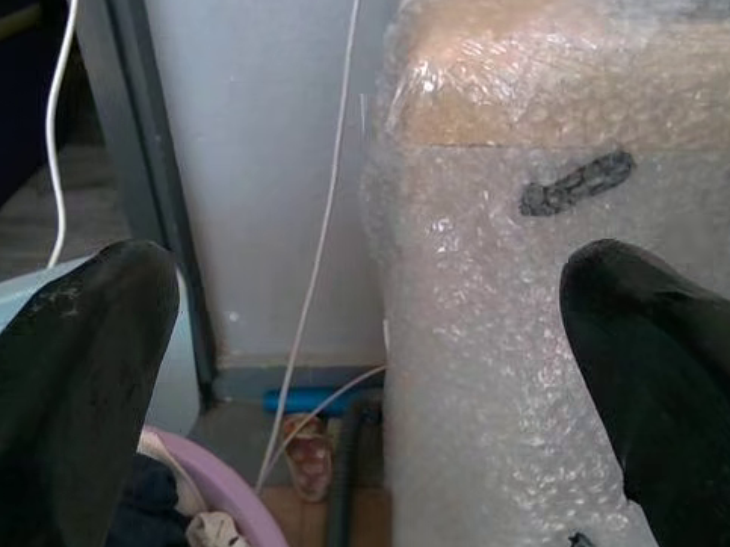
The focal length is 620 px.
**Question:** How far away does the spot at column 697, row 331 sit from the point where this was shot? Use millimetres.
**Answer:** Around 72 millimetres

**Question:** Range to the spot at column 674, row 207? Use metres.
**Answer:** Around 0.29 metres

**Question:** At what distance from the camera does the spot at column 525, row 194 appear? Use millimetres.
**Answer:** Around 299 millimetres

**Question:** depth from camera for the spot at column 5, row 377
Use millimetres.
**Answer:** Around 61 millimetres

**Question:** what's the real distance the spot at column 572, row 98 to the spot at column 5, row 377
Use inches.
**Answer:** Around 11 inches

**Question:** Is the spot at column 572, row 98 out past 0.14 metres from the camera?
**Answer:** Yep

